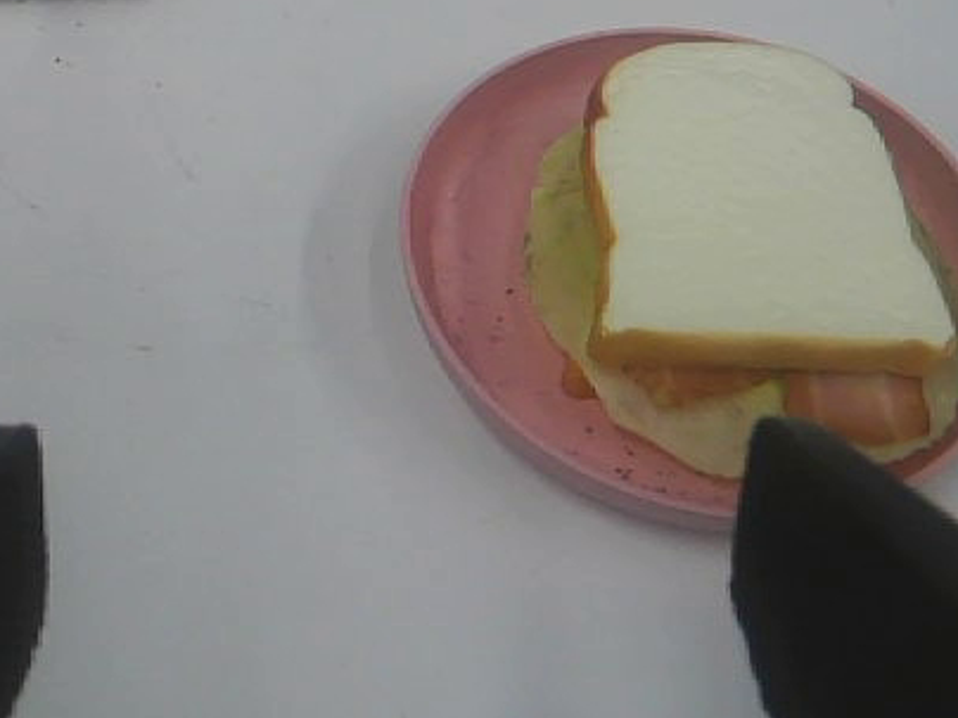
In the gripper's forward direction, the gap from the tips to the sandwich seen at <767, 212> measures 26 centimetres.
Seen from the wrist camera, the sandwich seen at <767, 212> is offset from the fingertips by 13 centimetres right.
